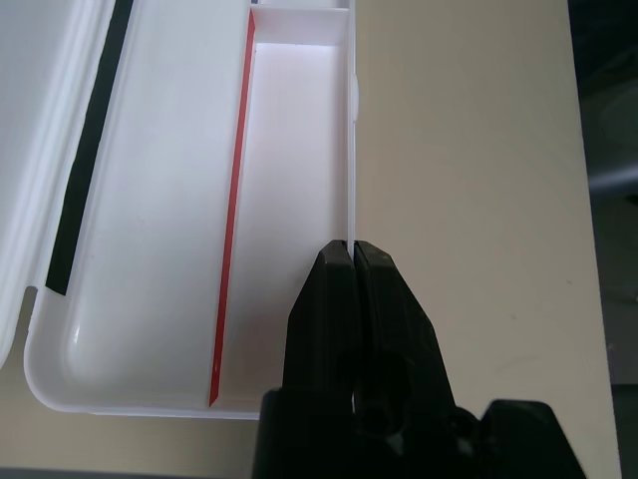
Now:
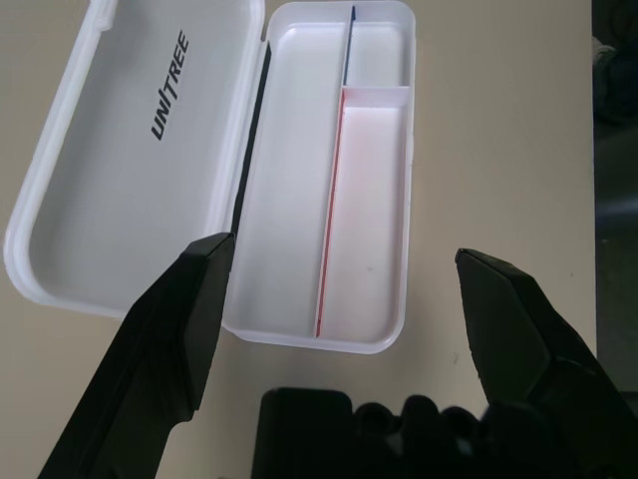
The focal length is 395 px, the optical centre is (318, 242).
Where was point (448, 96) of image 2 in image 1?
[402, 29]
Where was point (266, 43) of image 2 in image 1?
out of view
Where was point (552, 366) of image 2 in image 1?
on the gripper
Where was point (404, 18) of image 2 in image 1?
out of view
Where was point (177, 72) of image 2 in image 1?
out of view
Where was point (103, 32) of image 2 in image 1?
out of view
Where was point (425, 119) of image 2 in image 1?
[371, 61]
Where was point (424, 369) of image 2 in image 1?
hidden
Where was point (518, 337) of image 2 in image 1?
on the gripper
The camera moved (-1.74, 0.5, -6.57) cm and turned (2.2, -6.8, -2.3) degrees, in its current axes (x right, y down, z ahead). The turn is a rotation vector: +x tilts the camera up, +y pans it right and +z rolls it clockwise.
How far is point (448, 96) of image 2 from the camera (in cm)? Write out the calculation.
In image 1: (402, 29)
Lens distortion: small
With the camera's turn undone = (402, 29) rotated by (-2.2, 6.8, 2.3) degrees = (459, 46)
Disparity in y = 46 − 96 = -50 px
Pixels from centre = 46 − 242 = -196 px
Depth = (focal length × move down − pixels from centre × move ahead) / disparity = (395 × 0.5 − (-196) × (-6.57)) / (-50) = (197.5 − 1287.72) / (-50) = -1090.22 / (-50) = 21.8 cm
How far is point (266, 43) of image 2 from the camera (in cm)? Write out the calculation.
In image 1: out of view, so can't triangulate
Depth by eye ≈ 22.6 cm
